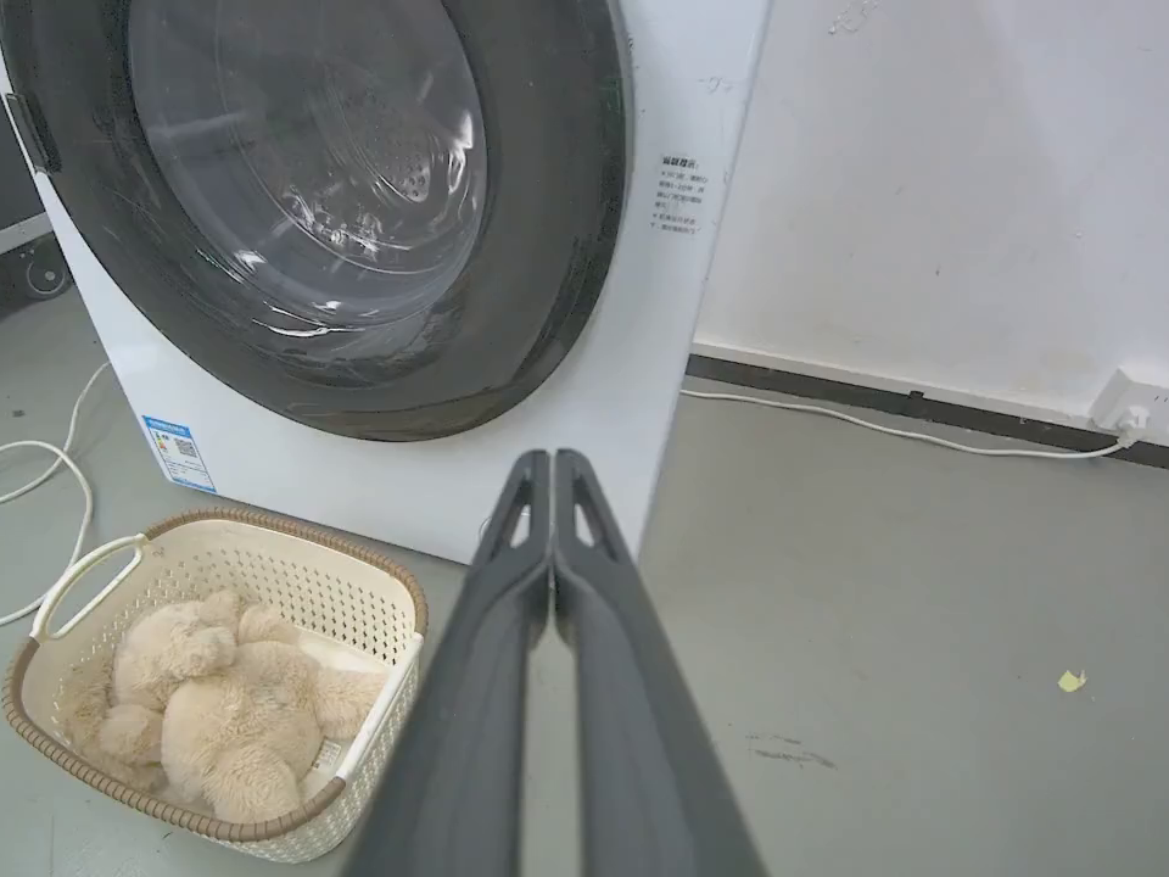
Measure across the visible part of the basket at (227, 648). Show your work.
Physical span ≈ 25.4 cm
Opposite edges: (153, 816), (284, 519)
Span in pixels = √((284 − 153)² + (816 − 519)²) = 325 px
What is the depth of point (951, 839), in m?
0.514
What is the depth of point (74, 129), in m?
0.457
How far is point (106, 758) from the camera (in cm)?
46.4
